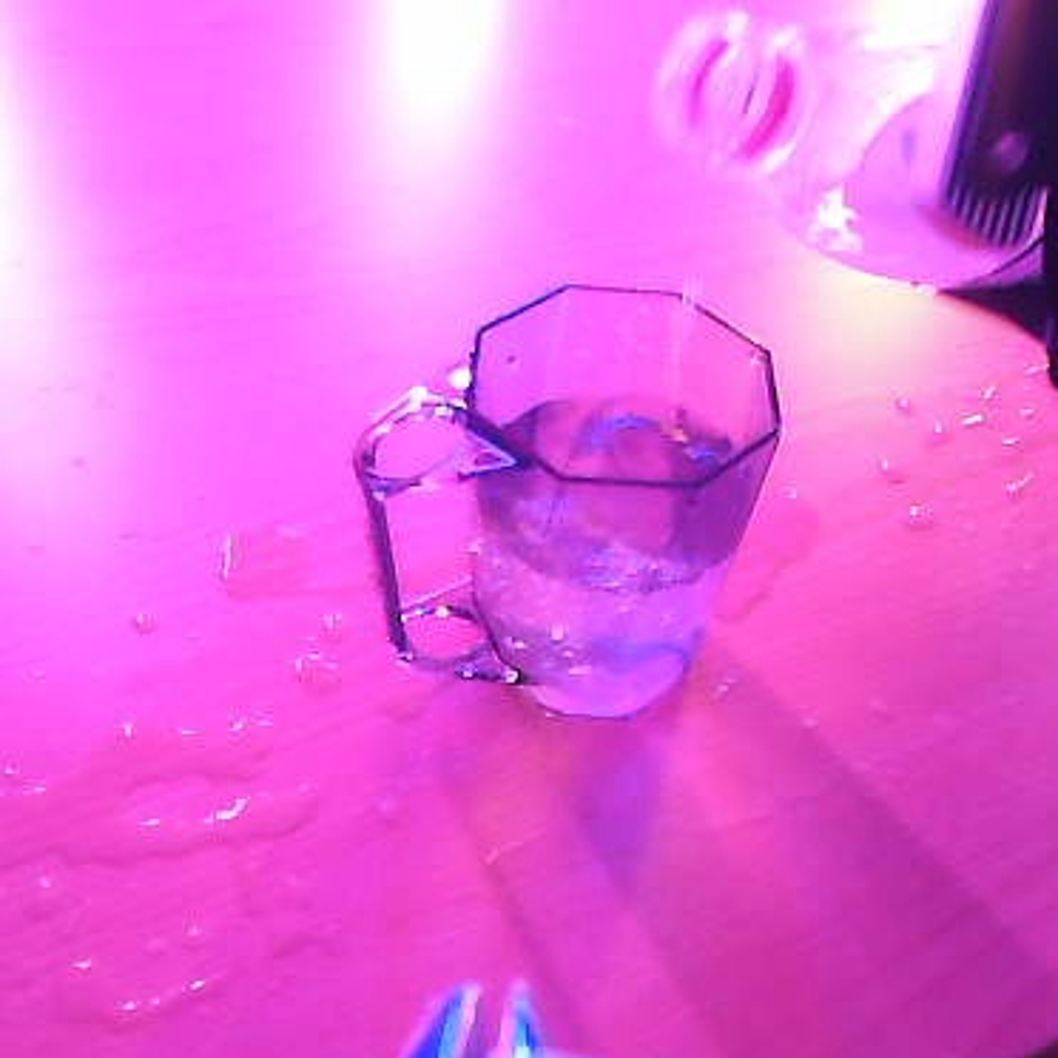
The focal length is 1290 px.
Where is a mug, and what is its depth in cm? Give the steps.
Location: (607, 425)
Endpoints: (487, 679), (620, 288)
Apparent size = sqrt((620 - 487)^2 + (679 - 288)^2) = 413 px
Real size ≈ 11.6 cm
Depth = focal length * real size / apparent size = 1290 * 11.6 / 413 = 36.2 cm
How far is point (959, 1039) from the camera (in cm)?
32.0
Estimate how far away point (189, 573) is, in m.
0.398
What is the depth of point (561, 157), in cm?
59.7
